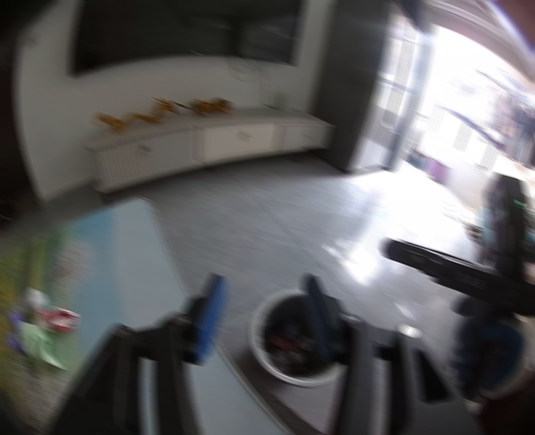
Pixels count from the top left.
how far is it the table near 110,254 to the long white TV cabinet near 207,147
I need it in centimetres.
104.1 cm
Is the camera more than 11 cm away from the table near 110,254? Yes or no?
yes
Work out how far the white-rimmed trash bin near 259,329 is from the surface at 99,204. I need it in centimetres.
121.2 cm
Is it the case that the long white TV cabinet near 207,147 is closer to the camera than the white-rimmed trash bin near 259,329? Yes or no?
no
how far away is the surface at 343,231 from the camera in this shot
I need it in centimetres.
114.8 cm
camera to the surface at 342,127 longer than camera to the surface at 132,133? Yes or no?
yes
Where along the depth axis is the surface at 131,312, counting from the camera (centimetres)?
21.5 cm
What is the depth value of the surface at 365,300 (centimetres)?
81.7 cm
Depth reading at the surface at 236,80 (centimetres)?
121.9 cm
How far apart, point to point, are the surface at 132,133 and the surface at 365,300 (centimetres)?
141.5 cm
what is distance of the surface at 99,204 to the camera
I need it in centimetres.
97.1 cm
